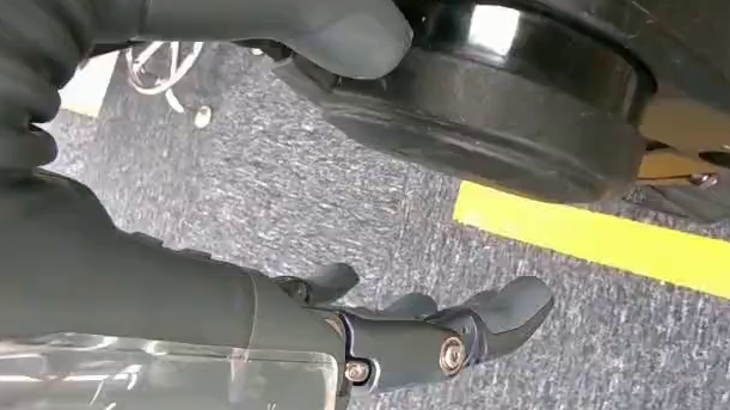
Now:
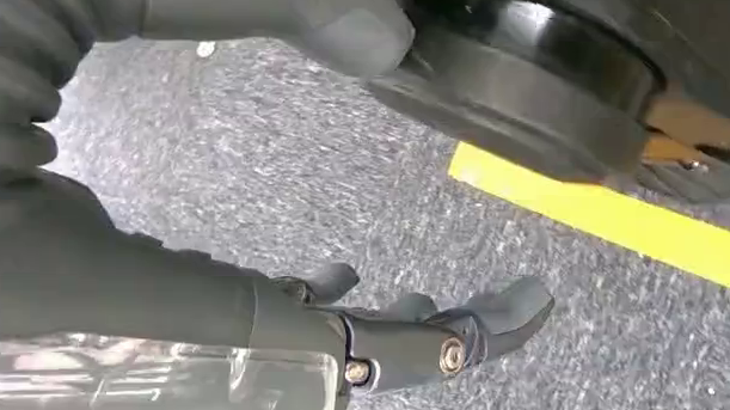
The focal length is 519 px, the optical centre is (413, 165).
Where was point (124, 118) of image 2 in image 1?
[128, 197]
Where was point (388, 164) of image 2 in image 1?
[392, 215]
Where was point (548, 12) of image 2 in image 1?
[514, 13]
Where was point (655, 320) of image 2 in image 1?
[688, 352]
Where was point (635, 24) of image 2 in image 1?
[608, 14]
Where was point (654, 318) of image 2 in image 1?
[687, 349]
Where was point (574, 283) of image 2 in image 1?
[596, 320]
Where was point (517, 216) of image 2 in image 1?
[529, 255]
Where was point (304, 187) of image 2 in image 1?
[309, 247]
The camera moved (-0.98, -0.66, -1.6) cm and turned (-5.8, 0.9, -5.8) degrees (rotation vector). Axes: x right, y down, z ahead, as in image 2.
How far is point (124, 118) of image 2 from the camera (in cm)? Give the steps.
Same point in image 1: (128, 197)
Lens distortion: small
Corrected for the turn = (128, 197) rotated by (5.8, -0.9, 5.8) degrees = (118, 115)
Shift in x = 118 - 124 = -6 px, too small to triangulate
Estimated depth ≈ 111.7 cm
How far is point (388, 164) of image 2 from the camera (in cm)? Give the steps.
Same point in image 1: (392, 215)
Lens distortion: small
Corrected for the turn = (392, 215) rotated by (5.8, -0.9, 5.8) degrees = (382, 160)
Shift in x = 382 - 388 = -6 px, too small to triangulate
Estimated depth ≈ 76.3 cm
